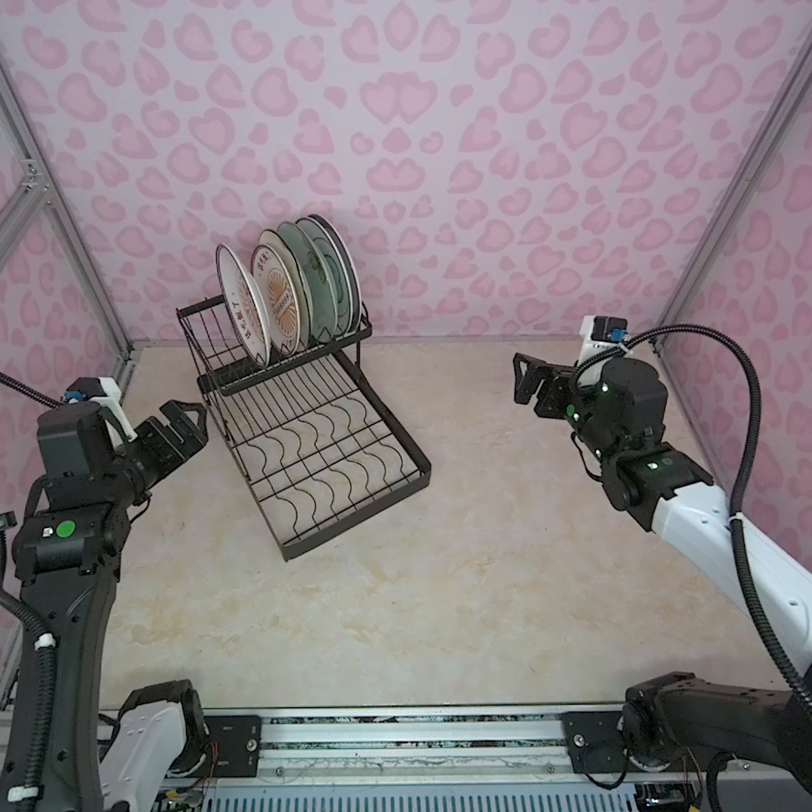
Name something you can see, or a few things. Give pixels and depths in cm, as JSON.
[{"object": "dark green rim plate", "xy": [356, 300], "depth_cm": 85.6}, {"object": "white plate quatrefoil emblem", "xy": [344, 320], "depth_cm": 88.4}, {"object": "black wire dish rack", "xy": [334, 452], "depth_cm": 103.5}]
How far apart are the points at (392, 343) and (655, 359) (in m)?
0.569
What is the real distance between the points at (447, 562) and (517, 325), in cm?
57.5
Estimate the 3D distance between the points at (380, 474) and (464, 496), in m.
0.152
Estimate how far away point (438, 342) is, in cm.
122.8
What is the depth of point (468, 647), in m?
0.833
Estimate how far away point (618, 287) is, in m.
1.169
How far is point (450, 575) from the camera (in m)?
0.904
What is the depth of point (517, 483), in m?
1.015
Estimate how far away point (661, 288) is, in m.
1.166
